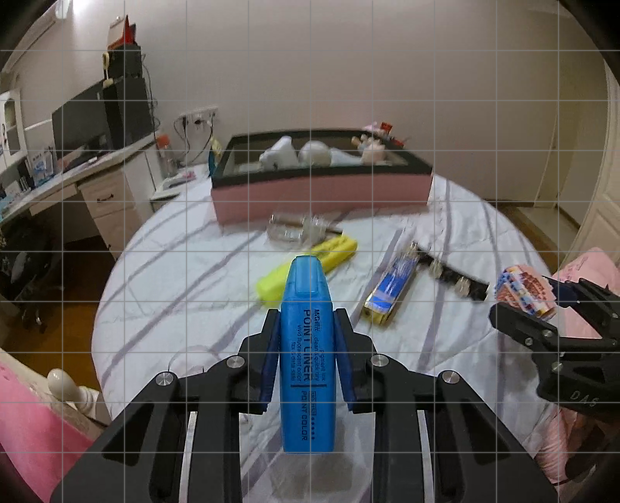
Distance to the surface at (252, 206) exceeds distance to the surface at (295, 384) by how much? The depth gap between the surface at (295, 384) and the farther surface at (252, 206) is 17.2 cm.
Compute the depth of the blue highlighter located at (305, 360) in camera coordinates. In camera coordinates, the blue highlighter located at (305, 360) has a depth of 9.3 cm.
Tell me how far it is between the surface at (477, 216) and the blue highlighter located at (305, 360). Taking depth into account, the surface at (477, 216) and the blue highlighter located at (305, 360) are 31.9 cm apart.
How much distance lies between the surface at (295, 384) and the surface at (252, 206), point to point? Measured in 3D, the distance from the surface at (295, 384) to the surface at (252, 206) is 21.0 cm.
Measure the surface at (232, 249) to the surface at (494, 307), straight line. The estimated distance from the surface at (494, 307) to the surface at (232, 249) is 22.5 cm.
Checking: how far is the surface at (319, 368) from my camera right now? The surface at (319, 368) lies at roughly 9.1 cm from the camera.
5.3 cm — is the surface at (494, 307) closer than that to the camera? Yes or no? no
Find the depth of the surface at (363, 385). The camera is separated from the surface at (363, 385) by 6.8 cm.
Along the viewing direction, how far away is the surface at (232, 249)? In this image, the depth of the surface at (232, 249) is roughly 22.5 cm.
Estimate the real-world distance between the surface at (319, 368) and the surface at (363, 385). The segment joining the surface at (319, 368) and the surface at (363, 385) has a length of 2.7 cm.
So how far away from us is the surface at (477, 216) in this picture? The scene depth at the surface at (477, 216) is 27.1 cm.
